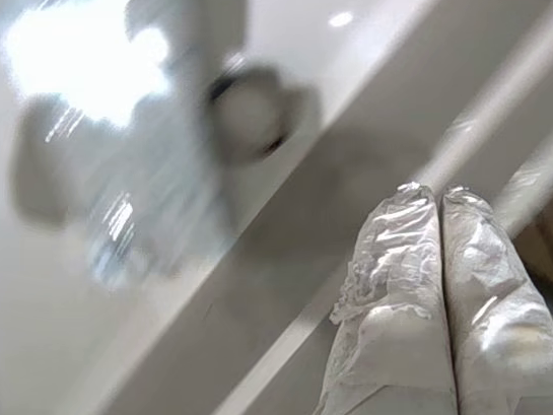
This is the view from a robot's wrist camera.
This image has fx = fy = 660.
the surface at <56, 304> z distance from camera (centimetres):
48.5
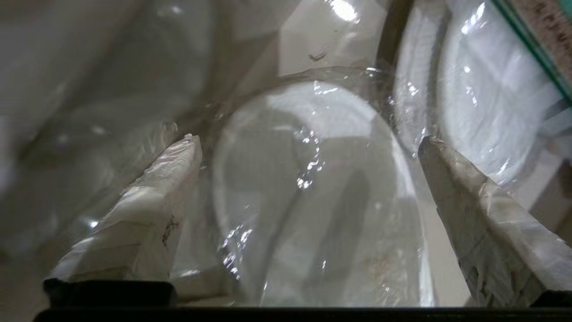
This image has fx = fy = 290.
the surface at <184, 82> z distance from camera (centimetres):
31.3
